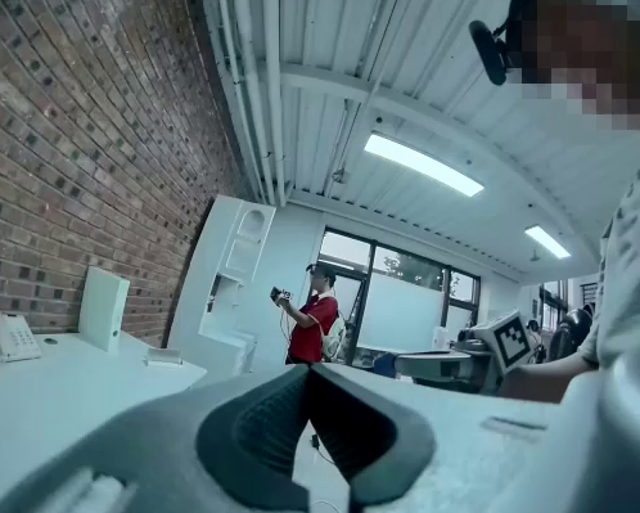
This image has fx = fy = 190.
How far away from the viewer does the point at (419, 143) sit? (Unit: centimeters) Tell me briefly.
The depth of the point at (419, 143) is 172.2 centimeters.
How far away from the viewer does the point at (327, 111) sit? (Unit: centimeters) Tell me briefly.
The depth of the point at (327, 111) is 165.4 centimeters.
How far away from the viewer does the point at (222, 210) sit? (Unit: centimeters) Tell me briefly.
The depth of the point at (222, 210) is 152.2 centimeters.
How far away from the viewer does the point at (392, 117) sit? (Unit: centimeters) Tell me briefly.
The depth of the point at (392, 117) is 154.9 centimeters.
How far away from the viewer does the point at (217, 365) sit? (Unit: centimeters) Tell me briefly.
The depth of the point at (217, 365) is 121.9 centimeters.
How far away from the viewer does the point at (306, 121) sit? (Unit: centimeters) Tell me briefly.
The depth of the point at (306, 121) is 180.3 centimeters.
